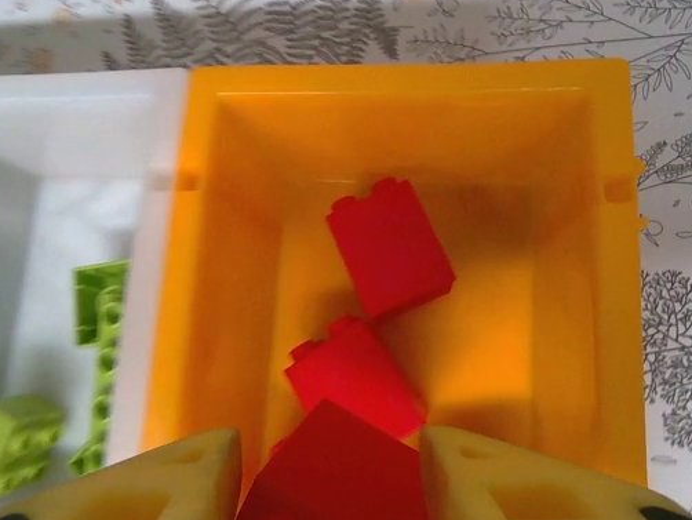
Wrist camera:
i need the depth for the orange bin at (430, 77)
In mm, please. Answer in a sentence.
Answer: The camera is 143 millimeters from the orange bin at (430, 77).
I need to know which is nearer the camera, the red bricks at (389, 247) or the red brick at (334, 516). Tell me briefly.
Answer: The red brick, I think.
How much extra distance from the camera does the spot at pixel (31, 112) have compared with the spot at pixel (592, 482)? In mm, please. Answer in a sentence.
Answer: Depth difference is 96 millimeters.
